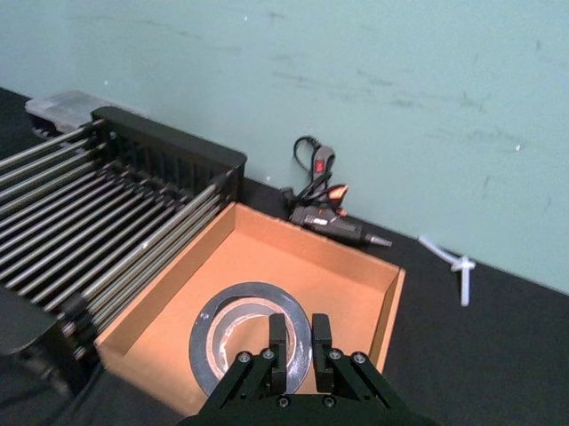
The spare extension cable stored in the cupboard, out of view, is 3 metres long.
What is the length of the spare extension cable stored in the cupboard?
3 metres

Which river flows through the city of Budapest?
The Danube flows through Budapest.

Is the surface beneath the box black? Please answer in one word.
Yes

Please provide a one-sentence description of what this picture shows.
A black gripper is positioned over an open cardboard box containing a roll of tape, beside a rack of metal rods on a black surface.

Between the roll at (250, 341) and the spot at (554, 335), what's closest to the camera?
The roll at (250, 341), I think.

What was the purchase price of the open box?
The photo cannot show that.

